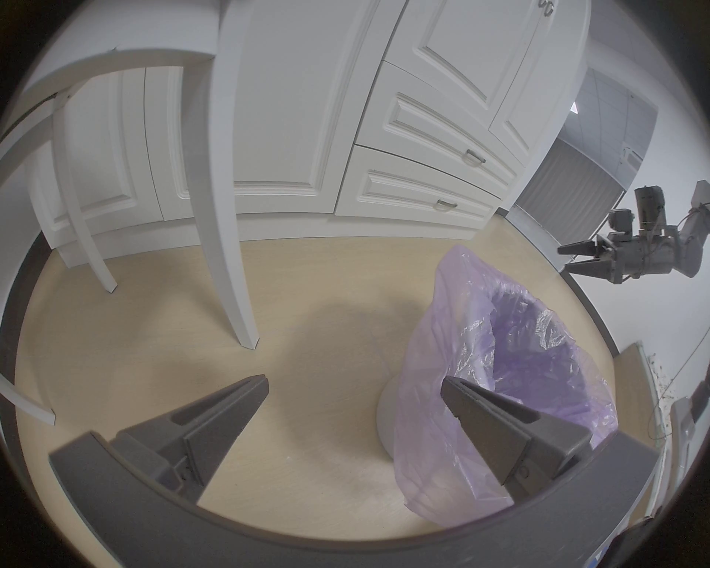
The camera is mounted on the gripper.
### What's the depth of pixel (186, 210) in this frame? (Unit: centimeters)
30.5 cm.

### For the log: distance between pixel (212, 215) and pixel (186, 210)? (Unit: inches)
They're about 13.1 in apart.

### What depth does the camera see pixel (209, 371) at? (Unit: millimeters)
Pixel (209, 371) sits about 241 mm away.

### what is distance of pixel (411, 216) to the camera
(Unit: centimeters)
Estimated at 59.1 cm.

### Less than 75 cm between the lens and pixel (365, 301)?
yes

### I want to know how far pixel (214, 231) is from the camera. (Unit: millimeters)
The camera is 123 mm from pixel (214, 231).

